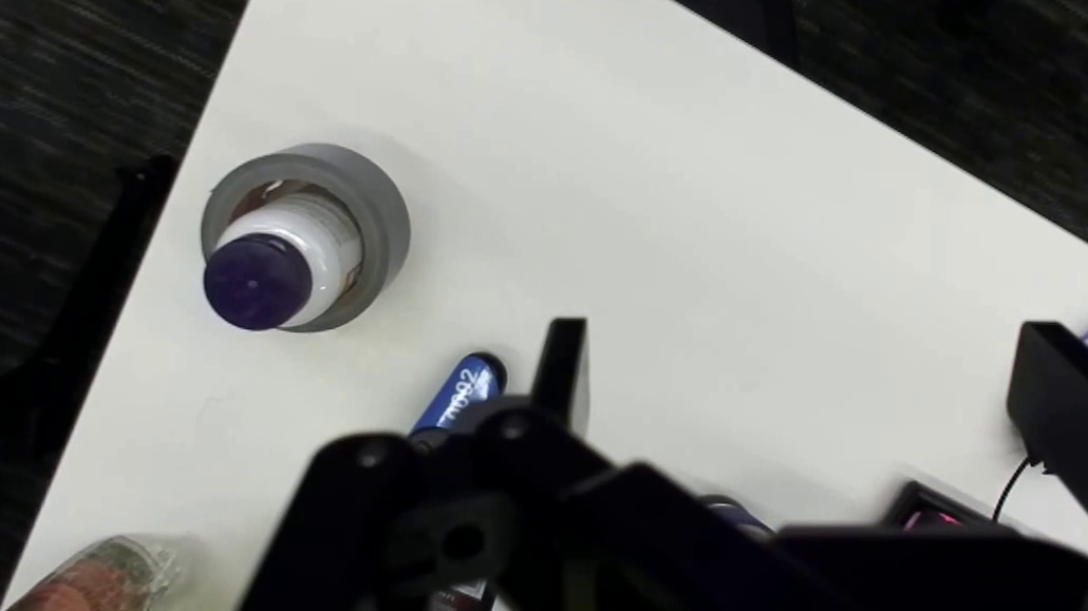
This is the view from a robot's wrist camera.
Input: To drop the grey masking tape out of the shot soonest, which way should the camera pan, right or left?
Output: Right
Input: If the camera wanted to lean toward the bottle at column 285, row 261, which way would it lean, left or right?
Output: Left
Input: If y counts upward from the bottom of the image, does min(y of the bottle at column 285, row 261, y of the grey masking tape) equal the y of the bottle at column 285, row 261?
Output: Yes
